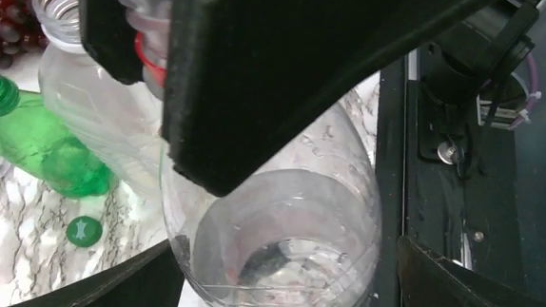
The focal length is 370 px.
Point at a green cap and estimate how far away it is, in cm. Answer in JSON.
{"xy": [83, 232], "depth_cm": 35.7}
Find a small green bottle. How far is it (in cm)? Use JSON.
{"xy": [36, 142], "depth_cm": 28.3}
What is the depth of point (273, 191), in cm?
10.4
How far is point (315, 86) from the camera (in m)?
0.05
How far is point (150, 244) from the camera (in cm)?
36.9
